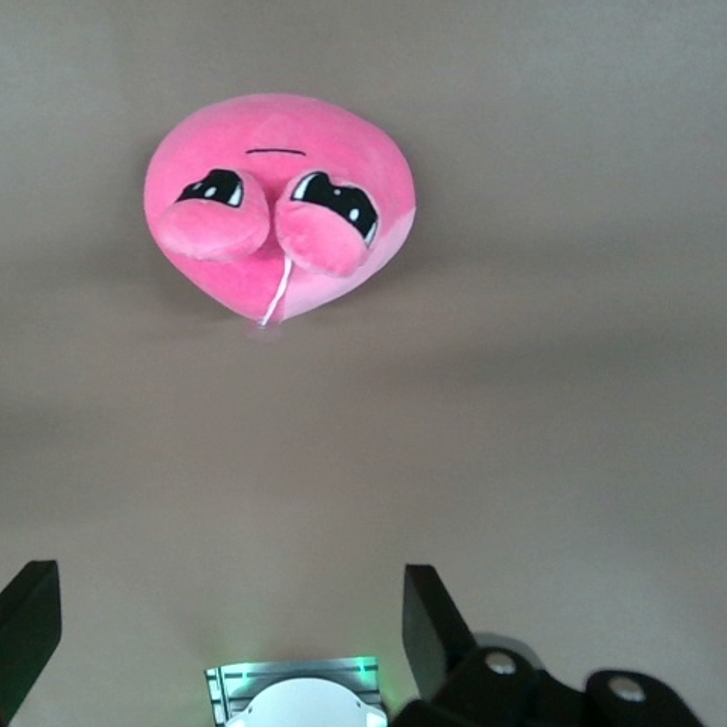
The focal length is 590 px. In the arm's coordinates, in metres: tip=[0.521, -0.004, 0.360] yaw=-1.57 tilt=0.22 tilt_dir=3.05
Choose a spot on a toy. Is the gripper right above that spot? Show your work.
Toy: at (280, 205)
Where the gripper would land: (267, 296)
Offset right in the picture ~ 0.012 m
Offset up in the picture ~ 0.088 m
Picture right, in the arm's axes = (cos(yaw), sin(yaw)) = (cos(-1.57), sin(-1.57)) = (0.001, -1.000)
Picture up, in the arm's axes = (-sin(yaw), cos(yaw)) = (1.000, 0.001)
Move = offset right * picture right + offset up * picture up = 0.012 * (0.001, -1.000) + 0.088 * (1.000, 0.001) = (0.088, -0.012) m
Goal = tip + move = (0.521, -0.004) + (0.088, -0.012) = (0.609, -0.016) m
Length of the move = sqrt(0.088**2 + (-0.012)**2) = 0.089 m
Lined up (within 0.02 m)? 0.089 >= 0.02, so no
